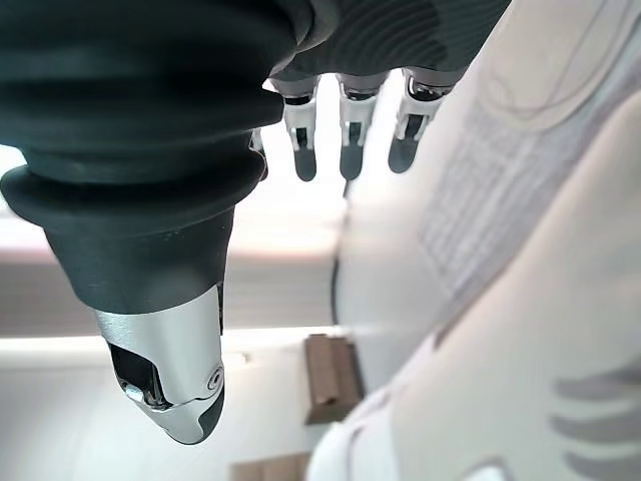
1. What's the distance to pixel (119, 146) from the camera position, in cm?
From where the picture was taken, pixel (119, 146) is about 4.5 cm away.
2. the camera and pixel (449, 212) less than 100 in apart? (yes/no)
yes
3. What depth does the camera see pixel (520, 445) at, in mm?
Pixel (520, 445) sits 368 mm from the camera.
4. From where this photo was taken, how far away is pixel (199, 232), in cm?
The depth of pixel (199, 232) is 6.0 cm.
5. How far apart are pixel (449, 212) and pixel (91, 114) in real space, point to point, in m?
Pixel (449, 212) and pixel (91, 114) are 1.272 m apart.
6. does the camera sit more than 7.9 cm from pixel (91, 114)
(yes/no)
no
